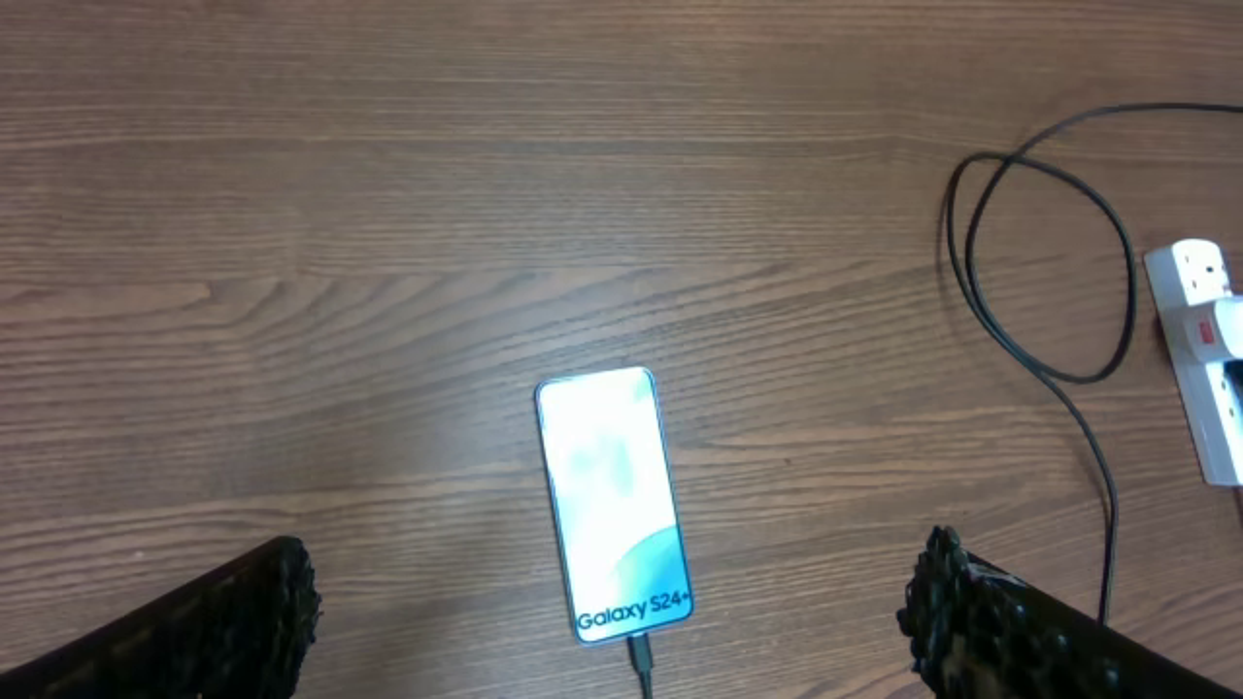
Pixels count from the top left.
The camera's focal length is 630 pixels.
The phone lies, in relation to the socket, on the left side of it in the image.
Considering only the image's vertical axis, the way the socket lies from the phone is up.
